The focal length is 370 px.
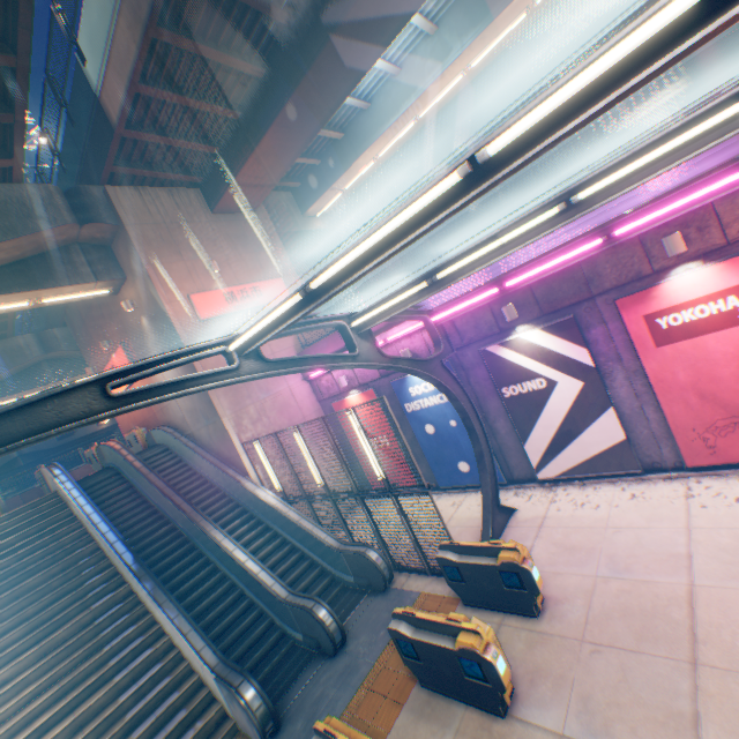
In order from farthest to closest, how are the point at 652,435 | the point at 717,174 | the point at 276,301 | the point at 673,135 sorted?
the point at 276,301 → the point at 652,435 → the point at 717,174 → the point at 673,135

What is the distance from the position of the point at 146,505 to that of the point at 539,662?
1301 centimetres

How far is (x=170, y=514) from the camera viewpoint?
12.6m

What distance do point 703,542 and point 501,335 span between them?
6061mm

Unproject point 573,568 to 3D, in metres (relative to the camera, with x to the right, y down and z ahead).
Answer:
(4.27, 4.17, 7.73)

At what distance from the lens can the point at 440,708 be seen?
6.23 meters

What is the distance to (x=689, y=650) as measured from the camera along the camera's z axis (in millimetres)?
5395

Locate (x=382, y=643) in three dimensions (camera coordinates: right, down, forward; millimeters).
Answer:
(292, 6030, 8125)

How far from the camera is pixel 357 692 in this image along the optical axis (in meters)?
7.25

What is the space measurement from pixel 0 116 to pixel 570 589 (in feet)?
56.7

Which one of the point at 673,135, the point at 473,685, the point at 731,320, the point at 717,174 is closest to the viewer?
the point at 673,135

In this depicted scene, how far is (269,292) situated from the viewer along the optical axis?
16234 millimetres

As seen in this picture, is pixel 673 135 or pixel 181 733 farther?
pixel 181 733

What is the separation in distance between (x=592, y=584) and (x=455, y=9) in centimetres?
1732

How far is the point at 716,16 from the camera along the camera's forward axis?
2100 millimetres

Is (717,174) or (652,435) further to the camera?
(652,435)

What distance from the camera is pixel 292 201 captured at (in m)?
19.5

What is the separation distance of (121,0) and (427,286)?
35.5 feet

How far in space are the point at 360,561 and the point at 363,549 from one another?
32cm

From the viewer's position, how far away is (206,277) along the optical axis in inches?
570

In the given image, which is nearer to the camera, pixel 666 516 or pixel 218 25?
pixel 666 516

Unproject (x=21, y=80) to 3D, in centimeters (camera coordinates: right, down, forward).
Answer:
(-833, -692, 884)

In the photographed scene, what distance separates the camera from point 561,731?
5.17m
